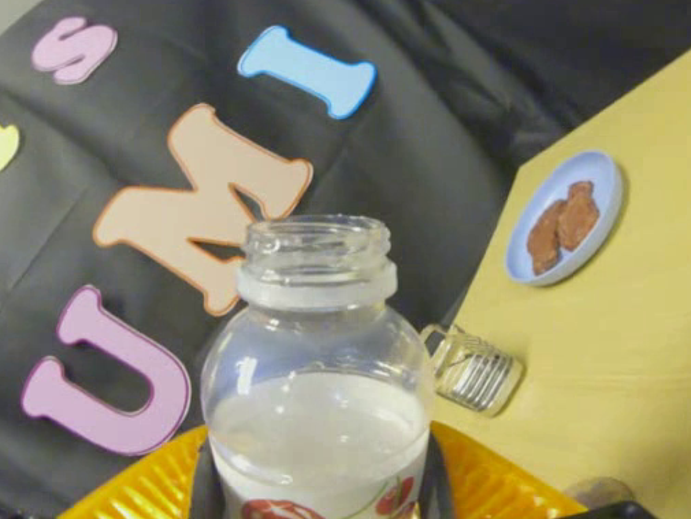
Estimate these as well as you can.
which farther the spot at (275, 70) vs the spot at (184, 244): spot at (275, 70)
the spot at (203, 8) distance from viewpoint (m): 0.933
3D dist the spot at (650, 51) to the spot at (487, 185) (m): 0.616
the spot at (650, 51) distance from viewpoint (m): 0.803
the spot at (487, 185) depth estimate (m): 0.963
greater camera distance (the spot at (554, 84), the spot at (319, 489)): spot at (554, 84)
